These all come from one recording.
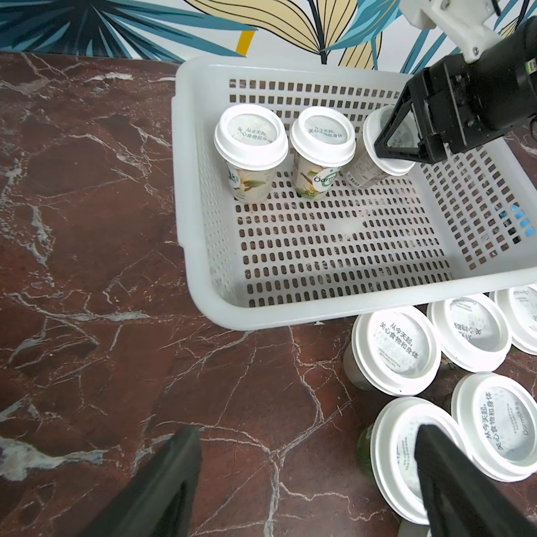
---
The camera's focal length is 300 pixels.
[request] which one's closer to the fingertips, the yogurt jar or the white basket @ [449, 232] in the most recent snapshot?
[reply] The yogurt jar.
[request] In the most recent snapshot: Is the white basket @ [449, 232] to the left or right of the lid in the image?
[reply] Right.
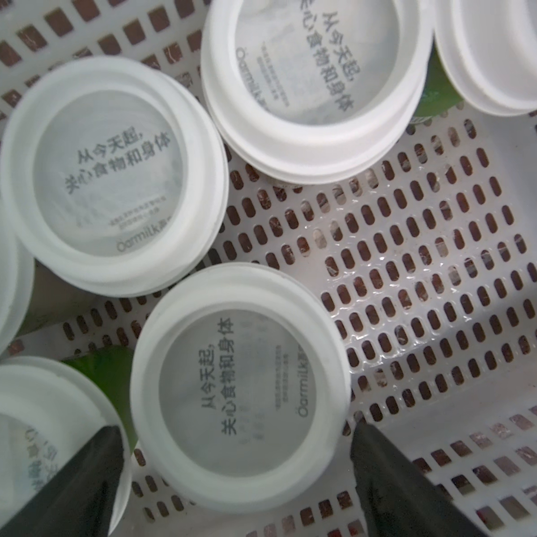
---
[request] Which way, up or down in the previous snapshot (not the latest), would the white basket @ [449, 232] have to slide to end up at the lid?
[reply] Up.
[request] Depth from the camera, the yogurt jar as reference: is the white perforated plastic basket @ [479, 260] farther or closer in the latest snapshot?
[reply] Farther.
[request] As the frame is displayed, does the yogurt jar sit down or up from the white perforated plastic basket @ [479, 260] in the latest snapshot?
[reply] Down.
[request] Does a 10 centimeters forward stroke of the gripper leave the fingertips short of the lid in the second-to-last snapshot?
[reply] Yes.
